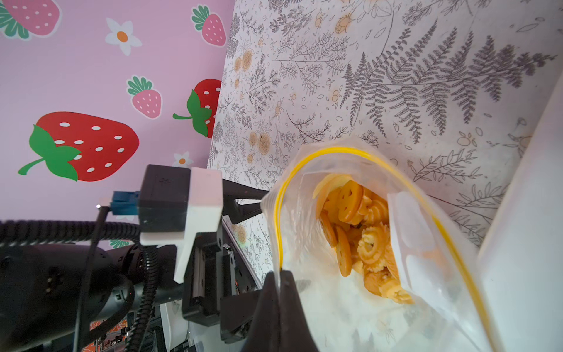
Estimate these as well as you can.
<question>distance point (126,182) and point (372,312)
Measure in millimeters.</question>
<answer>652 millimeters</answer>
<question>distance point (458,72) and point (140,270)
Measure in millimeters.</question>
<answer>315 millimeters</answer>
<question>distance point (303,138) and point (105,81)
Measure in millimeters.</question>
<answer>475 millimeters</answer>
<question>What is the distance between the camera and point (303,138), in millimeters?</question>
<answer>301 millimeters</answer>
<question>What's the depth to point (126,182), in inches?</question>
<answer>22.2 inches</answer>
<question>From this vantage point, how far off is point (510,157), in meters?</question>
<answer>0.145 meters</answer>
